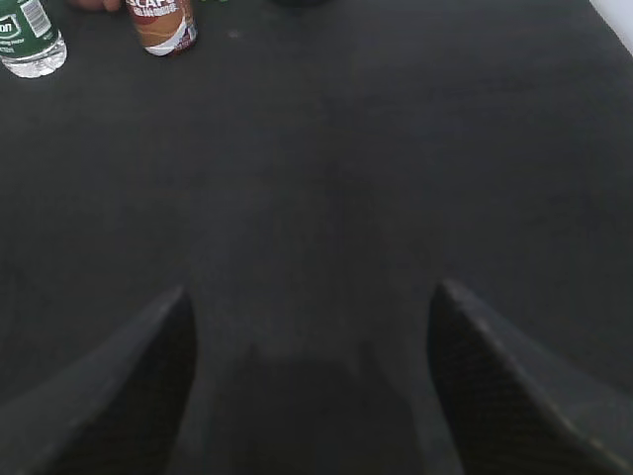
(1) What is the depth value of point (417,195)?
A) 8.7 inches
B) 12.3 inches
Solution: B
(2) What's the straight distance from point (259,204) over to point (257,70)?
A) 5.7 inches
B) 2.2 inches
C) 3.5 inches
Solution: A
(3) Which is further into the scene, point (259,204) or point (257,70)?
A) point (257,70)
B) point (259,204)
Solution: A
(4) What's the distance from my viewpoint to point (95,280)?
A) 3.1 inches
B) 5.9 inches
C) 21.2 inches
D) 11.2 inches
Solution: D
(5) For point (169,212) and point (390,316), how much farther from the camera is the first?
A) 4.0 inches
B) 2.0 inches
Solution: B
